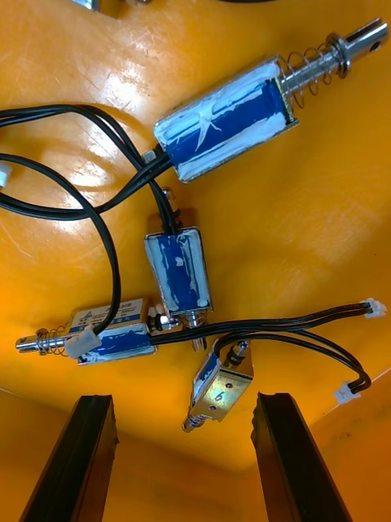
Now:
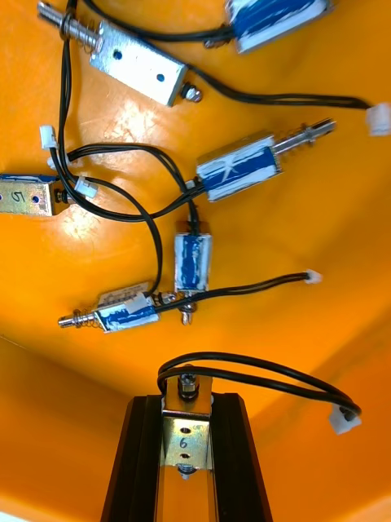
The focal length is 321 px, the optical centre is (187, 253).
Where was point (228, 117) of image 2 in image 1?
[203, 39]
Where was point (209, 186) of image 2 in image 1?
[178, 157]
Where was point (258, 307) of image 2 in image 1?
hidden
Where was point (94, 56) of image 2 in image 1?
out of view
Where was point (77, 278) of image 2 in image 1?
[28, 295]
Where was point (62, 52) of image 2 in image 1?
out of view
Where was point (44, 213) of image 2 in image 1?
out of view
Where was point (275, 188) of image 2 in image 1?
[288, 152]
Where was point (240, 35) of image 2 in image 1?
out of view
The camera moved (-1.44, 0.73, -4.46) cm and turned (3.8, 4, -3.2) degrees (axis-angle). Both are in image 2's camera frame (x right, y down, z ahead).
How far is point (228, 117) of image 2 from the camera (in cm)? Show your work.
Match in image 1: (203, 39)
Lens distortion: small
Without the rotation = (203, 39) rotated by (-3.8, -4, 3.2) degrees = (191, 69)
Shift in y = 69 − 117 = -48 px
Pixels from centre = 69 − 253 = -184 px
Depth = (focal length × move down − pixels from centre × move ahead) ÷ shift = (321 × 0.73 − (-184) × (-4.46)) ÷ (-48) = (234.33 − 820.64) ÷ (-48) = -586.31 ÷ (-48) = 12.2 cm
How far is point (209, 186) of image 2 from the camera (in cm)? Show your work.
Match in image 1: (178, 157)
Lens distortion: small
Without the rotation = (178, 157) rotated by (-3.8, -4, 3.2) degrees = (161, 178)
Shift in x = 161 − 209 = -48 px
Pixels from centre = 161 − 187 = -26 px
Depth = (focal length × move right − pixels from centre × move ahead) ÷ shift = (321 × (-1.44) − (-26) × (-4.46)) ÷ (-48) = (-462.24 − 115.96) ÷ (-48) = -578.2 ÷ (-48) = 12.0 cm
